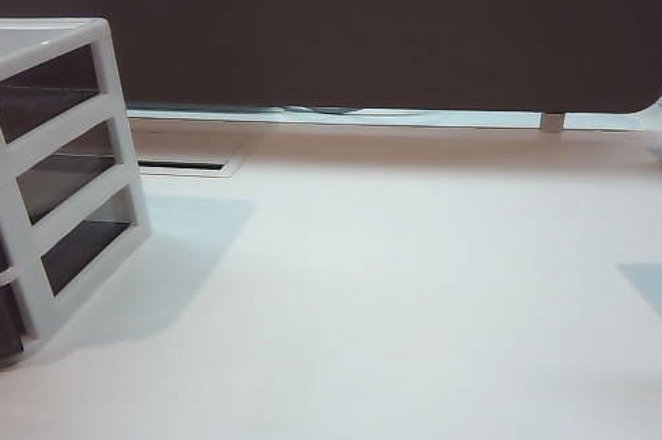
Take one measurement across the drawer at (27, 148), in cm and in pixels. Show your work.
True span ≈ 21.3 cm
Edges: (27, 19), (27, 355)
Apparent span = 355 - 19 = 336 px
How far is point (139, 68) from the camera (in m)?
0.664
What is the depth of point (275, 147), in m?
0.639
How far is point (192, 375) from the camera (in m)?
0.340
